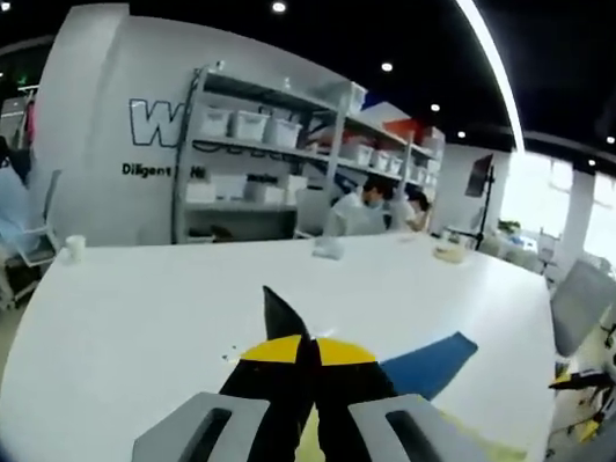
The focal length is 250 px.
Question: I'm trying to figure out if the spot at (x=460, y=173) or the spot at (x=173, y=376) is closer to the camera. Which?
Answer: The spot at (x=173, y=376)

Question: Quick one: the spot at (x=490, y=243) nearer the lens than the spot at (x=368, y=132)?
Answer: Yes

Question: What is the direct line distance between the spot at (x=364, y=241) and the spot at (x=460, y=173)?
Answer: 4.7 meters

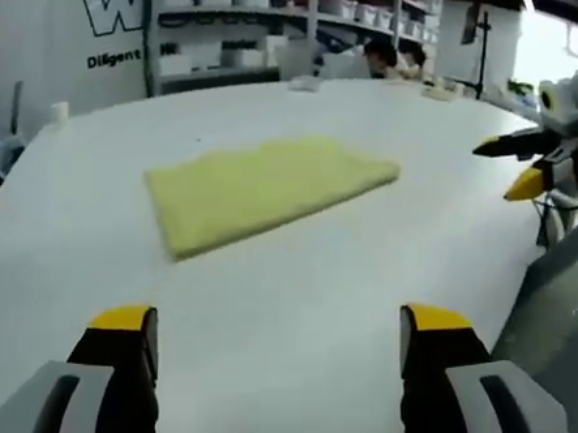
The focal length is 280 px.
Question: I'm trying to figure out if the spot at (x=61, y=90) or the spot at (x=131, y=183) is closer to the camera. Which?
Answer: The spot at (x=131, y=183)

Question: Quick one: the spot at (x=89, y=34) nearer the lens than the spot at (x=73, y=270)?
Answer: No

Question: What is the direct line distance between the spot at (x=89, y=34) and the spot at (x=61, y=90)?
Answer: 0.6 meters

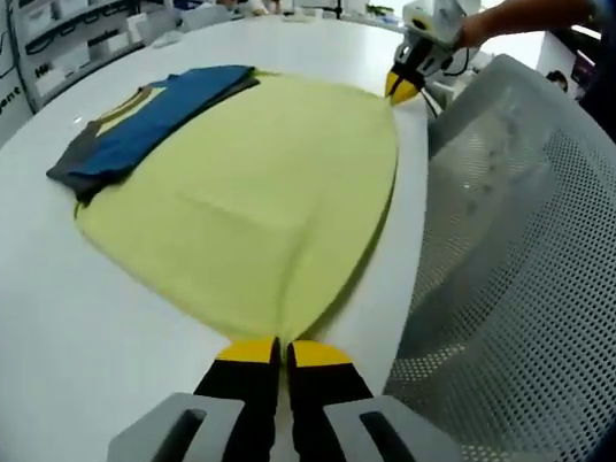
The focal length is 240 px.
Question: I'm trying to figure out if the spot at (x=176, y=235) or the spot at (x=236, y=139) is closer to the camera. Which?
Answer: The spot at (x=176, y=235)

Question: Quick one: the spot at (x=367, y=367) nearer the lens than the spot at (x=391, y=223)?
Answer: Yes

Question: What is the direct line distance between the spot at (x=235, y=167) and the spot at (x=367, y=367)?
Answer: 0.2 meters

